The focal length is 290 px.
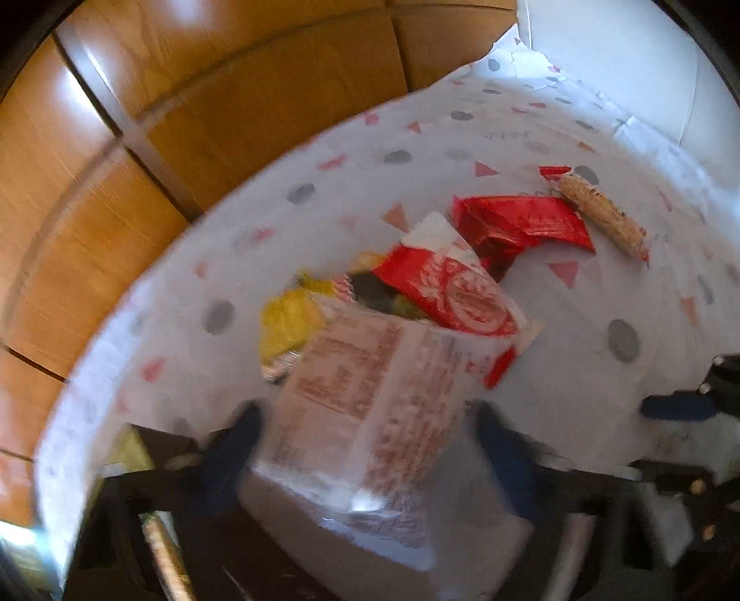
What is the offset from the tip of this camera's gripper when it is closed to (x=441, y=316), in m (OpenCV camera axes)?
(0.038, -0.037, 0.012)

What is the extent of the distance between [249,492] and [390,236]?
0.203 metres

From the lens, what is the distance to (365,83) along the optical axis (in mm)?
302

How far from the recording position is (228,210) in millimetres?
282

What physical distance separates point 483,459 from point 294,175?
1.023ft

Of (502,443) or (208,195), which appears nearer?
(502,443)

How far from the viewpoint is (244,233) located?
9.83 inches

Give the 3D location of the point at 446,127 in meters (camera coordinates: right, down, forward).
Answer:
(0.094, -0.231, 0.270)

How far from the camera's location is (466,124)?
0.268m

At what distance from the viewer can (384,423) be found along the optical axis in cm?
9.3

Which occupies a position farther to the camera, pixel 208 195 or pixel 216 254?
pixel 208 195

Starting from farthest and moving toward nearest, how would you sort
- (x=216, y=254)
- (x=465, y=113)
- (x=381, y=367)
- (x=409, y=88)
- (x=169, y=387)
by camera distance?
(x=409, y=88)
(x=465, y=113)
(x=216, y=254)
(x=169, y=387)
(x=381, y=367)

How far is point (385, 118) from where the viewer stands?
0.304 meters

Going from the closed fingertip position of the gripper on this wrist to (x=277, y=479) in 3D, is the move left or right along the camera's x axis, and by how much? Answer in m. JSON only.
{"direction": "left", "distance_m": 0.035}

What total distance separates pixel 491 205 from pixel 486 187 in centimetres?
4.2

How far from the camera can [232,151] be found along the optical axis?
277 mm

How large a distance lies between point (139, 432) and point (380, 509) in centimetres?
13.7

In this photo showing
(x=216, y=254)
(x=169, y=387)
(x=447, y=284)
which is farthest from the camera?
(x=216, y=254)

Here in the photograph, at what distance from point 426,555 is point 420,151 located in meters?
0.331

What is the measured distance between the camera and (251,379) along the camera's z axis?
0.176 meters

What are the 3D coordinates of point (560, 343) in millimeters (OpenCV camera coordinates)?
(115, 13, 142)

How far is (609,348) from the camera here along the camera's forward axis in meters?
0.129

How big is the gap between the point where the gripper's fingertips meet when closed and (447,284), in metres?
0.068

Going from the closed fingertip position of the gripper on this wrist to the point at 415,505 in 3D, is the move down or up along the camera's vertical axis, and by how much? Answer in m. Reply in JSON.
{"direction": "down", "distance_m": 0.033}

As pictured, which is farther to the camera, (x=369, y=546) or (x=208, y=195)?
(x=208, y=195)

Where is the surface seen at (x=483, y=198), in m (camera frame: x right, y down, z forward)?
(0.089, -0.094, 0.190)

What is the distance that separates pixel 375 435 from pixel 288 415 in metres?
0.035
